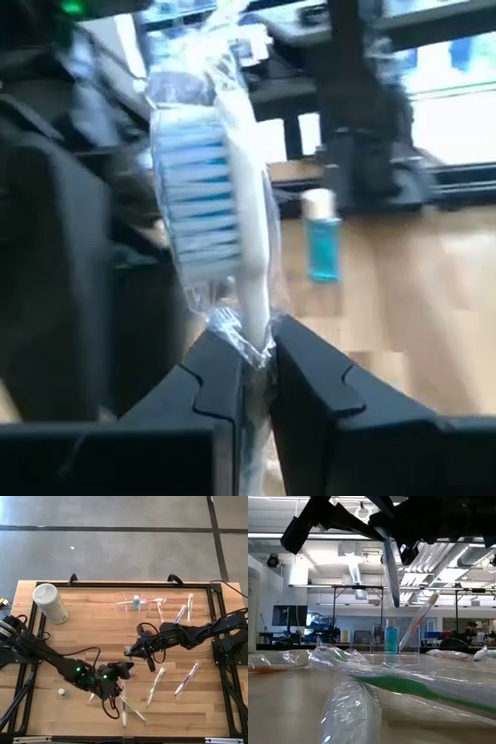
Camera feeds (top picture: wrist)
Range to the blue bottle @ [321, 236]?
I'd estimate 41.7 cm.
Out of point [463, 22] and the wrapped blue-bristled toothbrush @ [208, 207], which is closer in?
The wrapped blue-bristled toothbrush @ [208, 207] is closer.
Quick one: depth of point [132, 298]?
It's 16.3 cm away.
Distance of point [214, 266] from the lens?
Roughly 8.6 cm from the viewpoint.
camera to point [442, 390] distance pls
About 31.9 cm from the camera.
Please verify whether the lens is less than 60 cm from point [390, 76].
yes
